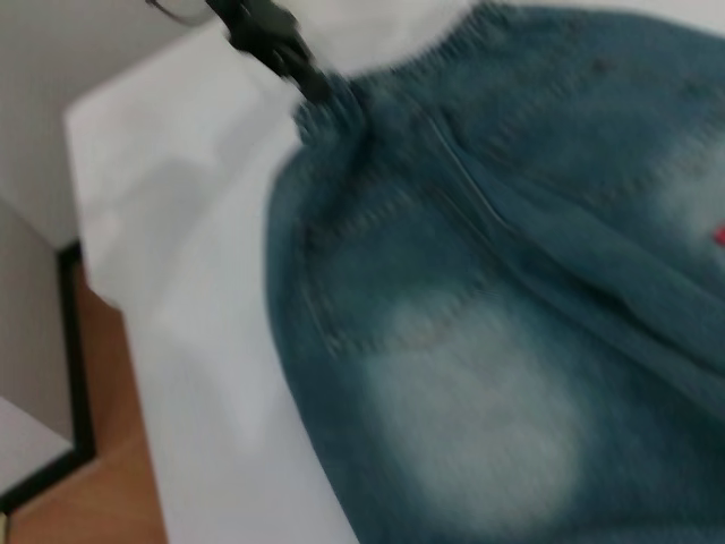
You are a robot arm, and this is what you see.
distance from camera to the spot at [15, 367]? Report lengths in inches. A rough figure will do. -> 58 in from the camera.
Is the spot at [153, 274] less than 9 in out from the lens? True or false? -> false
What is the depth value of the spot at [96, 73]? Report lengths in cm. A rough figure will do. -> Looks like 150 cm.
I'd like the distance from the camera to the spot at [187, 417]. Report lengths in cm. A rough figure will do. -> 44 cm or so.
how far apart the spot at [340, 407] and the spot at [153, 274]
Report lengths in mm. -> About 239 mm, straight-line.
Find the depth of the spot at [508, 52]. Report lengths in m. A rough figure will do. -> About 0.56 m from the camera.
